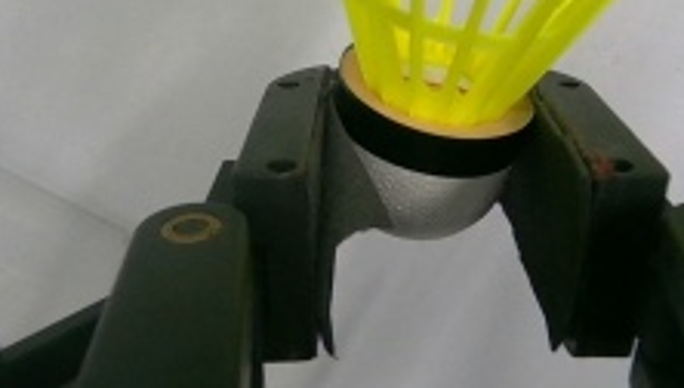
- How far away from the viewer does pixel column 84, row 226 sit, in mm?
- 153 mm
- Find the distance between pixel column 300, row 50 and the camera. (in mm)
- 151 mm
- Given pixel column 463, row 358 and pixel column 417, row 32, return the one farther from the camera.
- pixel column 463, row 358
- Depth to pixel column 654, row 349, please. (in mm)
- 80 mm
